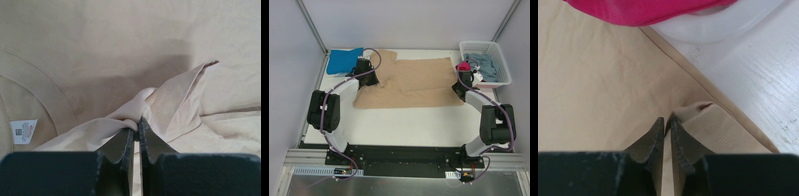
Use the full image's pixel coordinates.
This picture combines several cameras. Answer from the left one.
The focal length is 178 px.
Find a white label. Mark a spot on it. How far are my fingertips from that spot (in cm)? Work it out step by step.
Where the fingertips would meet: at (135, 121), depth ~ 14.9 cm
White label: at (23, 130), depth ~ 18.5 cm
Ahead = object depth - fingertip depth = 18.5 - 14.9 = 3.6 cm
Right of the fingertips ~ -11.7 cm
Down from the fingertips ~ 1.4 cm
Straight-line distance = sqrt(ahead**2 + right**2 + down**2) = sqrt(3.6**2 + (-11.7)**2 + 1.4**2) = 12.3 cm
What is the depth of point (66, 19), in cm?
18.3
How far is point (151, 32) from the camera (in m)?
0.219
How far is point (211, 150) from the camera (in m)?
0.288
